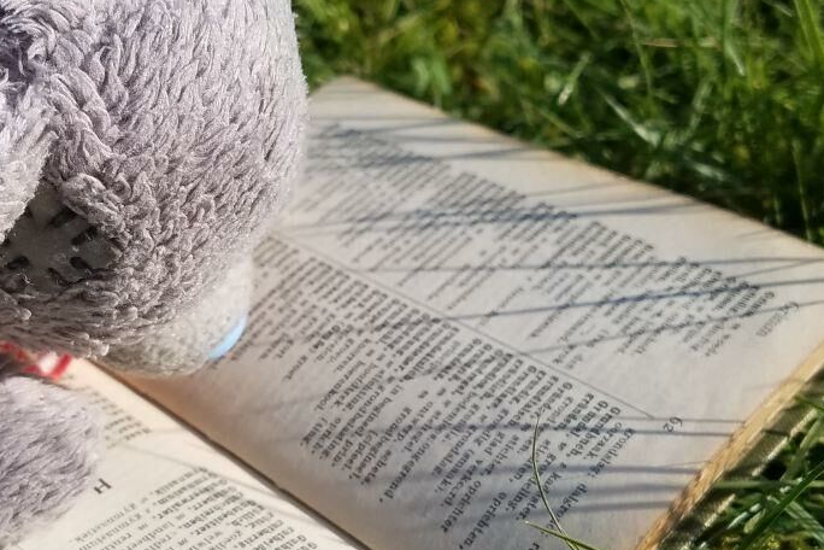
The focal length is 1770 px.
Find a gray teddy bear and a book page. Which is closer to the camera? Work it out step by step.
Gray teddy bear: at (17, 157), depth ≈ 20.2 cm
Book page: at (507, 356), depth ≈ 26.6 cm
Compare the depths: 20.2 < 26.6
Answer: gray teddy bear
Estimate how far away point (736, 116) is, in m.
0.309
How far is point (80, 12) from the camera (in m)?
0.209
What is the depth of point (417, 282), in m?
0.281
